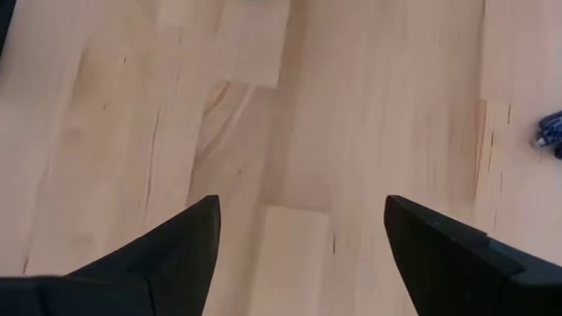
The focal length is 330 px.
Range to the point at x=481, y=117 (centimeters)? Approximately 22.1 cm
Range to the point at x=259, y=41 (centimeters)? Approximately 22.7 cm
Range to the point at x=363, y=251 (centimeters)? Approximately 20.9 cm
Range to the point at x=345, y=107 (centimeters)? Approximately 22.1 cm
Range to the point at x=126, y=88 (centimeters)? Approximately 22.1 cm
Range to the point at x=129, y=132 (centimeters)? Approximately 21.7 cm
